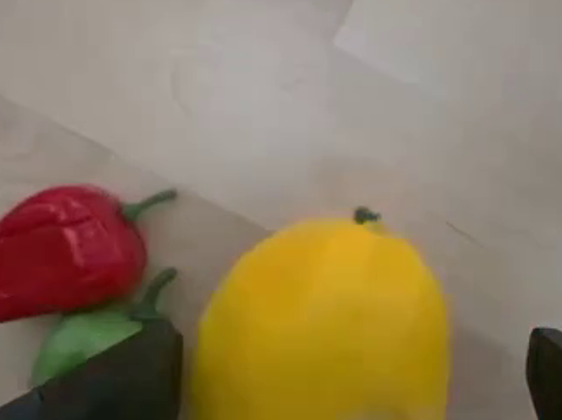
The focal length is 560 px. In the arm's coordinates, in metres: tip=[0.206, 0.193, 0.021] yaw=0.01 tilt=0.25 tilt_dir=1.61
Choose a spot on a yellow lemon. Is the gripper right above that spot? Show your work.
Yellow lemon: pixel (317, 374)
Going straight down, the gripper lands at: (366, 344)
Offset right in the picture ≈ -0.010 m
Offset up in the picture ≈ -0.003 m
Picture right, in the arm's axes = (cos(yaw), sin(yaw)) = (cos(0.01), sin(0.01)) = (1.000, 0.010)
Picture up, in the arm's axes = (-sin(yaw), cos(yaw)) = (-0.010, 1.000)
Move = offset right × picture right + offset up × picture up = -0.010 × (1.000, 0.010) + (-0.003) × (-0.010, 1.000) = (-0.010, -0.003) m
Goal = tip + move = (0.206, 0.193) + (-0.010, -0.003) = (0.196, 0.190) m
Distance to move = √((-0.010)² + (-0.003)²) = 0.010 m
Lined up (within 0.02 m)? 0.010 < 0.02, so yes
